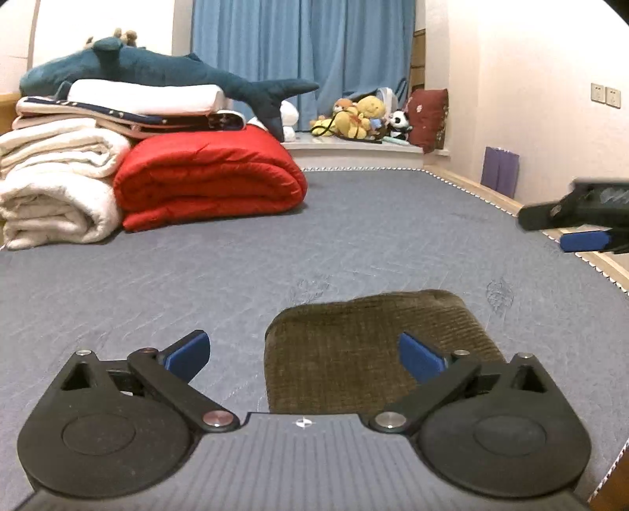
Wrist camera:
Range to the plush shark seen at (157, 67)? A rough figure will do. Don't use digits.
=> seven hundred fifty-nine millimetres
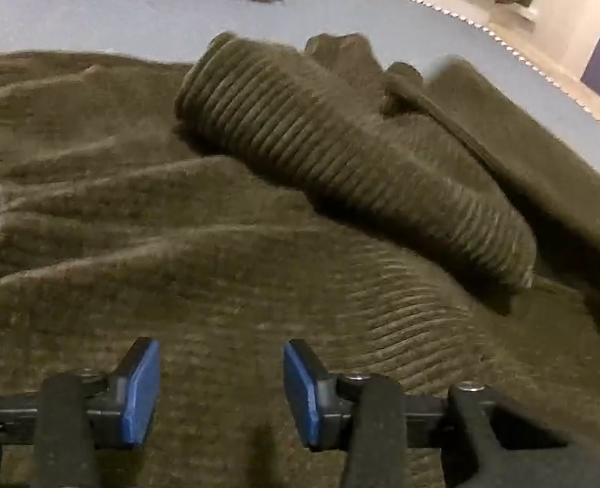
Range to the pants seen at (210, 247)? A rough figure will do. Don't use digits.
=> two hundred thirty-one millimetres
